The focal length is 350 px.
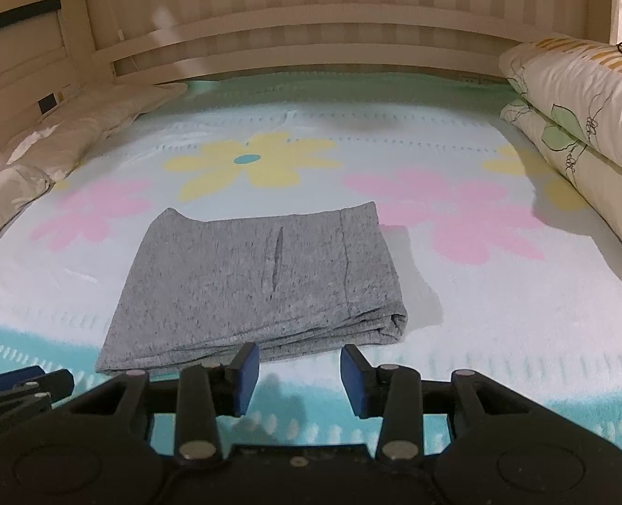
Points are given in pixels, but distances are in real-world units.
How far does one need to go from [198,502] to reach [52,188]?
921 mm

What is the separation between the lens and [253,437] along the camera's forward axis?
24.8 centimetres

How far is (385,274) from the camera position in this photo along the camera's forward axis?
29.9cm

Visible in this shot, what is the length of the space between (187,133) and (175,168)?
192 mm

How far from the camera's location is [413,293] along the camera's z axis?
1.150ft

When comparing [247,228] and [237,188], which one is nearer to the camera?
[247,228]

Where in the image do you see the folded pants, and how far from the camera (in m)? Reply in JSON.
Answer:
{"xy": [254, 283], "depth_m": 0.338}

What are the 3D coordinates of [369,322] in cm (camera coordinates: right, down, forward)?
(5.4, 6.4, 30.7)

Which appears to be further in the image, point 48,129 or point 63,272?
point 48,129

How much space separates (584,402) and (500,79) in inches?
41.98

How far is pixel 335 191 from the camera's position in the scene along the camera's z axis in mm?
513

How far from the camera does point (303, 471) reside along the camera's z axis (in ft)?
0.167

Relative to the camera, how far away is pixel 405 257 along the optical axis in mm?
393

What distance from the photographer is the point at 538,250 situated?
382 millimetres

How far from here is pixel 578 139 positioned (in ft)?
1.438

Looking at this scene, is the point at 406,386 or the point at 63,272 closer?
the point at 406,386

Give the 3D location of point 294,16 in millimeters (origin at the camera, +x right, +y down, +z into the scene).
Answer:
(-49, -770, 934)

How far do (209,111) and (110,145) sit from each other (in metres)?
0.304
